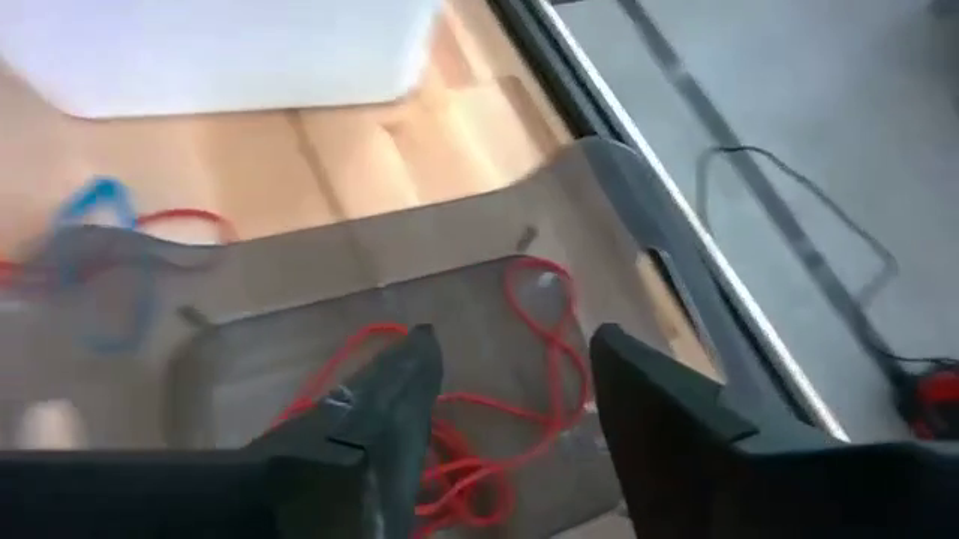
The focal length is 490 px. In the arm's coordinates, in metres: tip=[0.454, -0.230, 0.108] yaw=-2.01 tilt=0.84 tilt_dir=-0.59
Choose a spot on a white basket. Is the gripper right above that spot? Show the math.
White basket: pixel (114, 57)
Where the gripper would land: (462, 422)
Offset right in the picture ≈ -0.151 m
Offset up in the picture ≈ 0.130 m
Picture right, in the arm's axes = (cos(yaw), sin(yaw)) = (cos(-2.01), sin(-2.01)) = (-0.425, -0.905)
Picture up, in the arm's axes = (-sin(yaw), cos(yaw)) = (0.905, -0.425)
Move = offset right · picture right + offset up · picture up = -0.151 · (-0.425, -0.905) + 0.130 · (0.905, -0.425) = (0.182, 0.081) m
New position = tip + move = (0.454, -0.230) + (0.182, 0.081) = (0.636, -0.149) m
Length of the move = √(0.182² + 0.081²) = 0.199 m
Lined up (within 0.02 m)? 0.199 ≥ 0.02, so no
